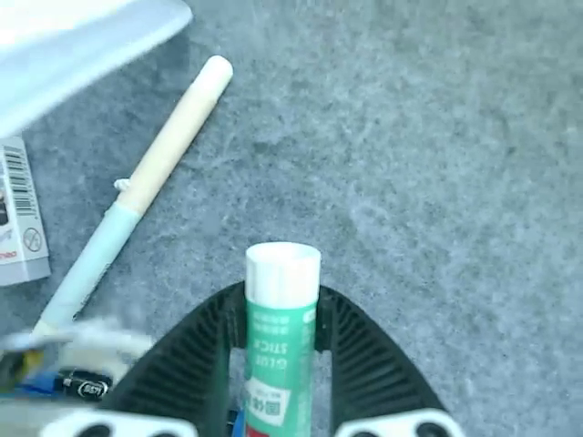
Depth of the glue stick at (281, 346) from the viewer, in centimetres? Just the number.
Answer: 11.4
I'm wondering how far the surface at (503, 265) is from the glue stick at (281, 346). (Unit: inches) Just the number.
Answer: 4.3
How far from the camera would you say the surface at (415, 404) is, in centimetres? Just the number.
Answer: 8.0
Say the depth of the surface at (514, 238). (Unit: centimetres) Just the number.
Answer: 17.4
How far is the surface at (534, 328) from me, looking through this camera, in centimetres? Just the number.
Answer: 17.4
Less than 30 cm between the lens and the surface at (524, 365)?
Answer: Yes.
